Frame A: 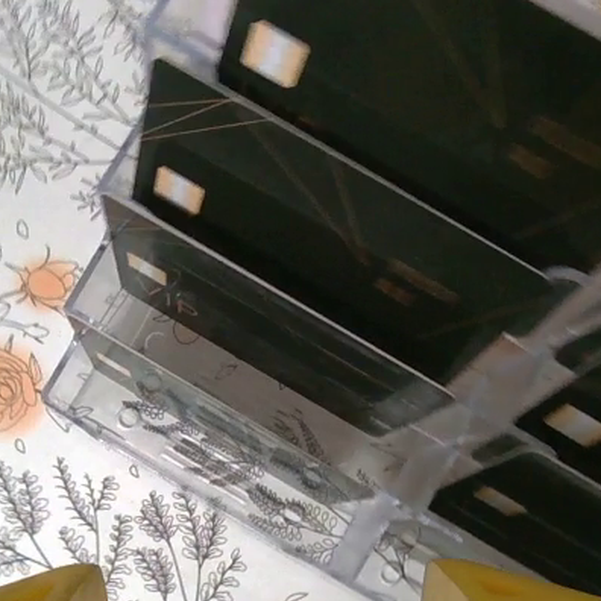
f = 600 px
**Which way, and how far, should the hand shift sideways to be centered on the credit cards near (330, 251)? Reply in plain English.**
Approximately 0.6 in right.

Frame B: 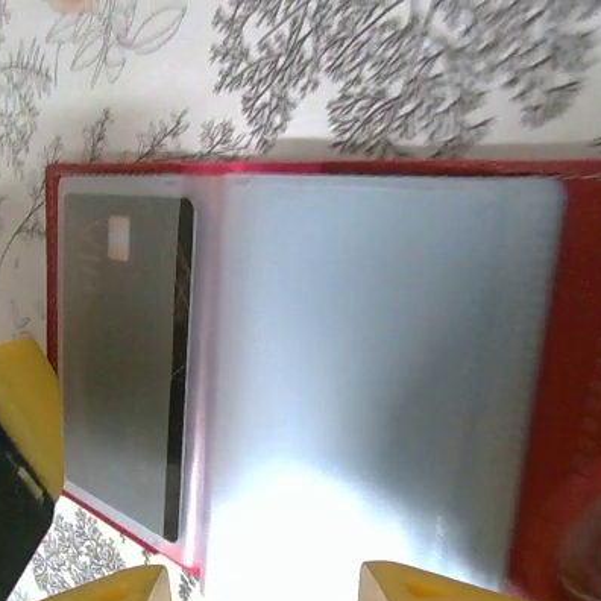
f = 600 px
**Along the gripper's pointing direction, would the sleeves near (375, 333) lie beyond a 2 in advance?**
No

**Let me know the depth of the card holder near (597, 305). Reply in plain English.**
Roughly 3.5 in from the viewpoint.

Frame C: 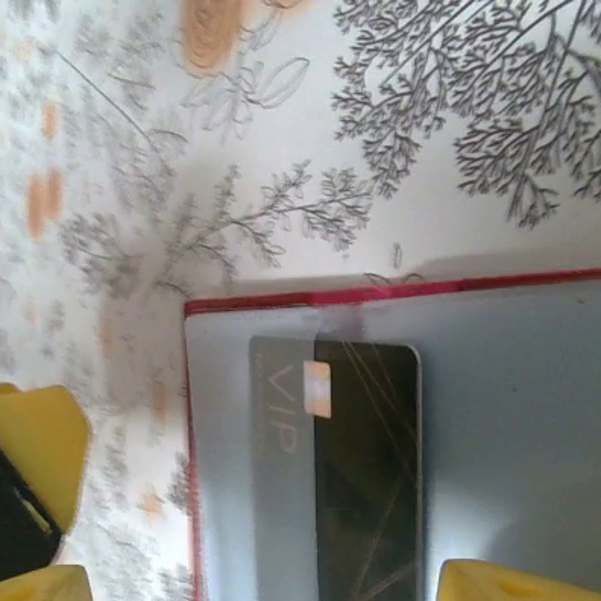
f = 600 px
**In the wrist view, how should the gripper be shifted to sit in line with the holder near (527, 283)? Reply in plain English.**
1.7 in right and 1.7 in up, roughly.

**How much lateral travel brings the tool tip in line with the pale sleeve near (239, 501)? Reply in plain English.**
That's 0.2 in left.

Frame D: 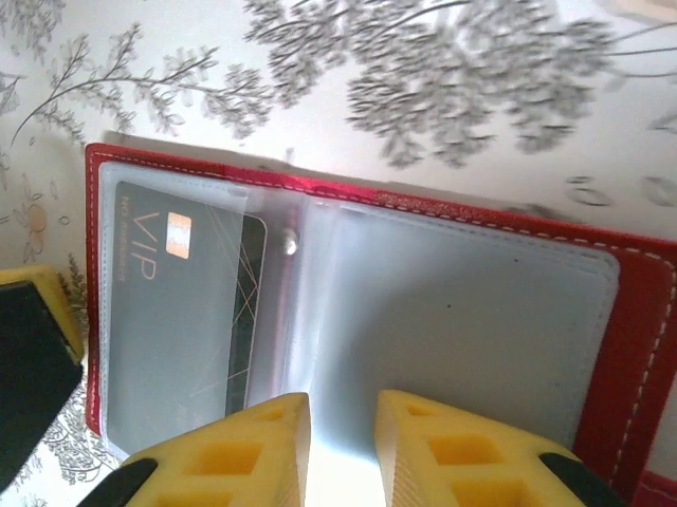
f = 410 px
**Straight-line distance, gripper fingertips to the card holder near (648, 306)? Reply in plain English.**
My estimate: 2.4 in.

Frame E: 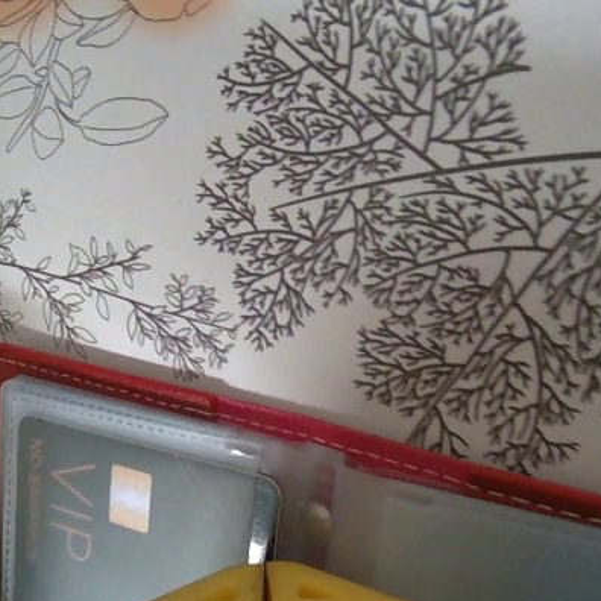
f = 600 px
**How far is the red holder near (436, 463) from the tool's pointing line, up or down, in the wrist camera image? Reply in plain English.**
Just 0.9 in up.

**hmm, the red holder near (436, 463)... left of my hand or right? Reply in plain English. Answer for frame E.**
It's right for the red holder near (436, 463).

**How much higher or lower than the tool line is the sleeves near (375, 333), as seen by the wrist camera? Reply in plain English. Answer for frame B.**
Moving 1.2 in up aligns it.

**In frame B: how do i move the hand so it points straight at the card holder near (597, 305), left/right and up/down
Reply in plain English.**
2.0 in right and 1.7 in up.

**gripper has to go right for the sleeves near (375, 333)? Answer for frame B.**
Yes

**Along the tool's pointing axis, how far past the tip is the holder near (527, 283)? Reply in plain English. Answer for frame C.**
Roughly 0.9 in ahead of the tips.

